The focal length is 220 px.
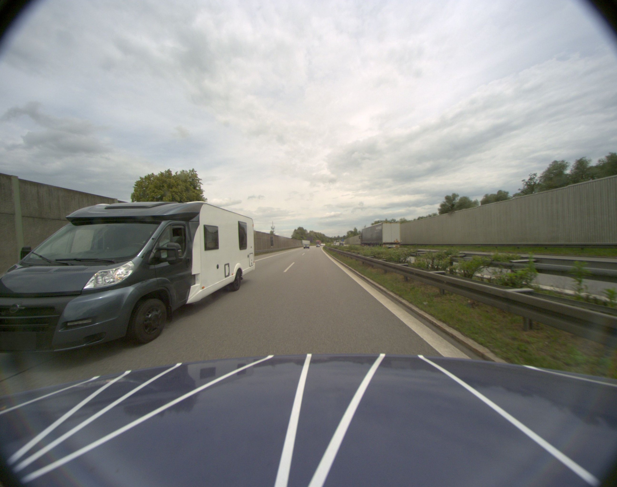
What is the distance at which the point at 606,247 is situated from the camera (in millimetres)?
11541

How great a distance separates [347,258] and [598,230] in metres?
15.4

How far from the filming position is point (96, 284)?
3.12m

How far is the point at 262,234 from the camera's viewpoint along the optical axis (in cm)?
4440

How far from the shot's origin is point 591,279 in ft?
9.38

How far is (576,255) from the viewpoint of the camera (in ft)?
41.1

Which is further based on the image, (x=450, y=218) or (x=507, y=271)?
(x=450, y=218)

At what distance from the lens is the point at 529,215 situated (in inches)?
684

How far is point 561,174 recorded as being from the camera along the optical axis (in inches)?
1872

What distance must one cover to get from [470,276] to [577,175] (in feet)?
214

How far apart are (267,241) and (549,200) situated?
42444 millimetres

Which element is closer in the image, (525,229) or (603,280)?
(603,280)

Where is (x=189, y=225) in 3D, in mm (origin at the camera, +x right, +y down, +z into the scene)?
(-2566, -441, 4637)

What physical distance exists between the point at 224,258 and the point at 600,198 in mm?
21286

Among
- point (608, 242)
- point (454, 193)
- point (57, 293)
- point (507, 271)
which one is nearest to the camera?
point (57, 293)

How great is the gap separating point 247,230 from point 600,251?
19074mm

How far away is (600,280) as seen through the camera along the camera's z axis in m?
3.32

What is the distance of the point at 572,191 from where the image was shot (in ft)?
47.1

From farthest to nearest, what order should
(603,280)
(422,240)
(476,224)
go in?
(422,240)
(476,224)
(603,280)

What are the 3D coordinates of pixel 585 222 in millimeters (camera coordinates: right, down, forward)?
(17597, -1470, 13833)

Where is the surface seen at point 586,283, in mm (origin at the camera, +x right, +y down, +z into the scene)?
(4056, 548, 3179)

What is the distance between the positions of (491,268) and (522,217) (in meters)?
19.2

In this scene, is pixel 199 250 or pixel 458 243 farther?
pixel 458 243
